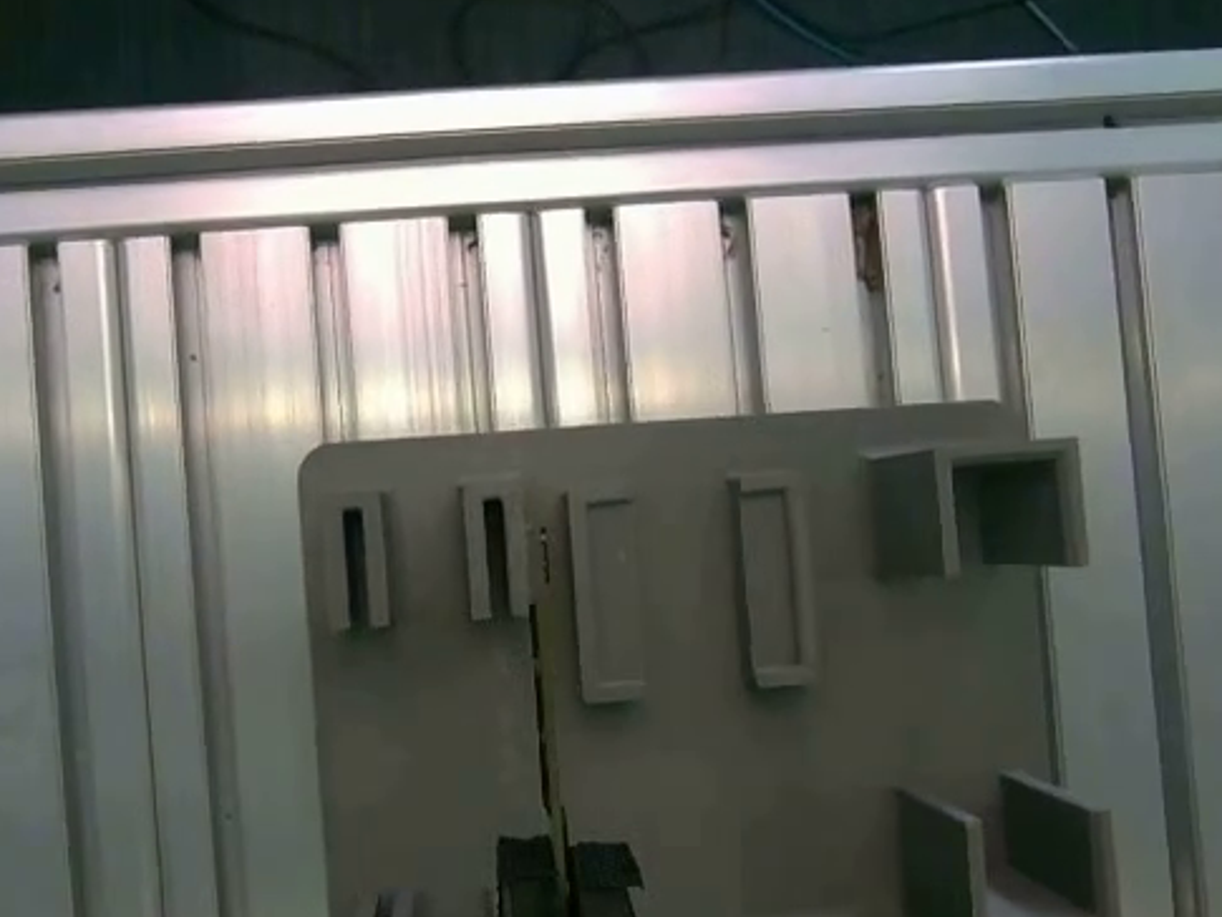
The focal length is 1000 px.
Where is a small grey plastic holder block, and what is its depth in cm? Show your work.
Pixel: (1044, 898)
Opposite edges: (904, 873), (1112, 853)
Size in the image = sqrt((1112 - 904)**2 + (873 - 853)**2) = 209 px
Real size ~ 5.2 cm
Distance from the camera = focal length * real size / size in the image = 1000 * 5.2 / 209 = 24.9 cm
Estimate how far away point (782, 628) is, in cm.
27.3
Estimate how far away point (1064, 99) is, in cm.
29.8
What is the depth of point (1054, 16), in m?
1.169
